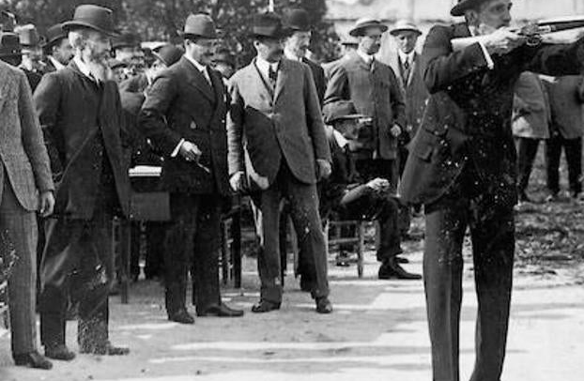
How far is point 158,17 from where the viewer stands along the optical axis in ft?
131

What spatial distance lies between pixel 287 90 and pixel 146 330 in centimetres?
213

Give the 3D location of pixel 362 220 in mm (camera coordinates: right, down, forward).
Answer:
(587, 253, 13320)

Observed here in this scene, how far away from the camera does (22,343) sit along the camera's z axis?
914 centimetres

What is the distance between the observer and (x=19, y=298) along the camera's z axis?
9.15 metres

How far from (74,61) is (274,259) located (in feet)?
8.18

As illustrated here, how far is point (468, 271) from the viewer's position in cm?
1341

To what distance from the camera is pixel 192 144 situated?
10905 mm

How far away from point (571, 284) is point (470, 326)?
8.26 feet

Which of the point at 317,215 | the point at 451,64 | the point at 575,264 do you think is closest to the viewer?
the point at 451,64

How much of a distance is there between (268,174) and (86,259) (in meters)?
2.18

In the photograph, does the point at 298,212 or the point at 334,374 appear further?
the point at 298,212

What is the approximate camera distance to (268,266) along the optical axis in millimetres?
11537

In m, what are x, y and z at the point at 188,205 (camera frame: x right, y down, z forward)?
(-0.72, 0.11, 11.11)

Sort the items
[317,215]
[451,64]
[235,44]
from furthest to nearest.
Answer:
[235,44]
[317,215]
[451,64]

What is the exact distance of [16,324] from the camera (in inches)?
361

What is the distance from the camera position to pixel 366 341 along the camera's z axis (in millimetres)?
10049

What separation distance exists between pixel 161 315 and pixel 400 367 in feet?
8.87

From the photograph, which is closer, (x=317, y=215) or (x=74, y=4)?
(x=317, y=215)

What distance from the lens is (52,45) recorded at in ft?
43.9

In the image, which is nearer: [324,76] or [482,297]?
[482,297]

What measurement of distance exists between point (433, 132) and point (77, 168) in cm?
254

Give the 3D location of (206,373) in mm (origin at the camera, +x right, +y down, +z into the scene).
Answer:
(-480, 1025, 8900)
